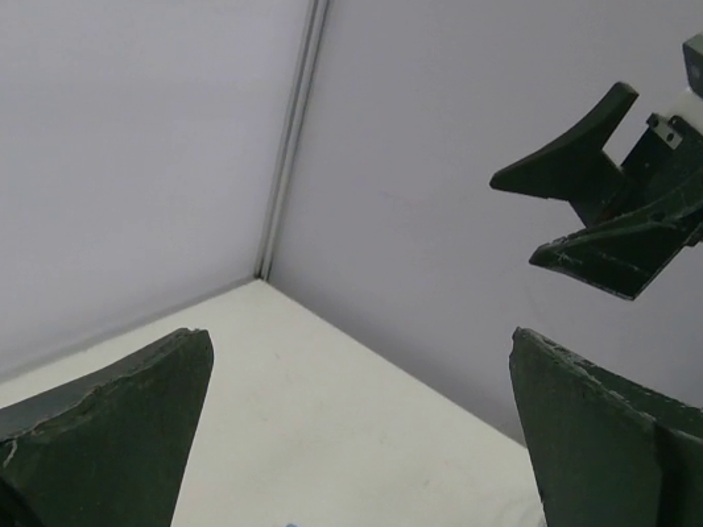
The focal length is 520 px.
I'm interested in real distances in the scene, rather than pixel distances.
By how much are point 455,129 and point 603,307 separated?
368 mm

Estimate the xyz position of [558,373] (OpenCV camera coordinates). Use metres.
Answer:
(0.045, 0.024, 0.110)

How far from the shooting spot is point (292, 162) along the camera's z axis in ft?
3.42

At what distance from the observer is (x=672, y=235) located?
322mm

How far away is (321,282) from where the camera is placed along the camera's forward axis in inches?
42.81

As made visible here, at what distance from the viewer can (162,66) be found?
72.6cm

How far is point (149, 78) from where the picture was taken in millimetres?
719

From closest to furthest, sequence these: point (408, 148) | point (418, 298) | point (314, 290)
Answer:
point (408, 148) → point (418, 298) → point (314, 290)

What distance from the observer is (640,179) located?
382 mm

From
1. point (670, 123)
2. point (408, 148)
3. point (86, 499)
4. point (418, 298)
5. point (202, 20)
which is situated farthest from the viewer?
point (418, 298)

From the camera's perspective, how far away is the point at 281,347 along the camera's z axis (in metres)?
0.94

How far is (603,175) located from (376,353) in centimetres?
66.3

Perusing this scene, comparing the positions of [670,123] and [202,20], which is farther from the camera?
[202,20]

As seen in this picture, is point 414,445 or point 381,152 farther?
point 381,152

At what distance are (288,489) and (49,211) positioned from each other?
0.49 meters

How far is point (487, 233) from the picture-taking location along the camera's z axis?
868mm

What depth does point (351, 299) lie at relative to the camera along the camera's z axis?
1.05m

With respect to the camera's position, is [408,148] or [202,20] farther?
[408,148]

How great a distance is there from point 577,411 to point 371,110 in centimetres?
88.1

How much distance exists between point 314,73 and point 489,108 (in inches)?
13.55

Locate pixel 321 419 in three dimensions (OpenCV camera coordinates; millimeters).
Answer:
(-48, 247, 812)

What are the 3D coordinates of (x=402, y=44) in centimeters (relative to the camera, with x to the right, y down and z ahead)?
(8.6, -36.6, 86.6)

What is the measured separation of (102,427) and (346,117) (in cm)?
91.9
